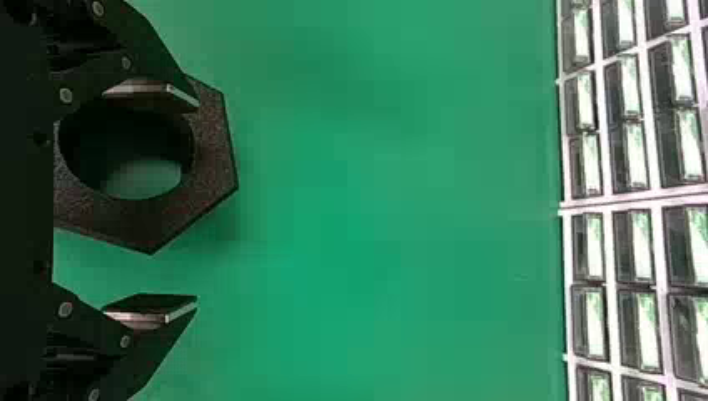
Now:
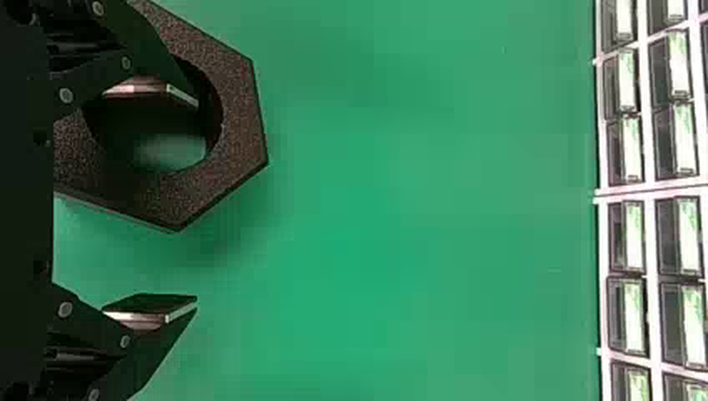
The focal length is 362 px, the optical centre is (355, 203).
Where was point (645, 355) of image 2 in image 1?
[606, 359]
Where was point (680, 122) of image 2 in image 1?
[632, 140]
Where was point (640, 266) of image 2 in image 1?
[600, 275]
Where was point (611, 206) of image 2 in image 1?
[574, 218]
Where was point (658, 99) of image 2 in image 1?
[613, 118]
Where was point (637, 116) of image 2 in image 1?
[595, 133]
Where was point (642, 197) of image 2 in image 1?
[600, 210]
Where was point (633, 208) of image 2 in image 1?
[593, 219]
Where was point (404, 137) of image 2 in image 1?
[376, 155]
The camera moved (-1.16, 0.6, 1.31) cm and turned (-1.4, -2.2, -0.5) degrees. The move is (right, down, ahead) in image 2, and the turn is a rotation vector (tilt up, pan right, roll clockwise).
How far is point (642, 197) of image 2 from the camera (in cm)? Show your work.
Same point in image 1: (600, 210)
Lens distortion: small
With the camera's turn undone = (600, 210) rotated by (1.4, 2.2, 0.5) degrees = (621, 203)
Parallax in x = 621 - 642 = -21 px
Pixels from centre = 621 - 355 = 266 px
Depth = (focal length * move right - pixels from centre * move ahead) / parallax = (362 * (-1.16) - 266 * 1.31) / (-21) = (-419.92 - 348.46) / (-21) = -768.38 / (-21) = 36.6 cm
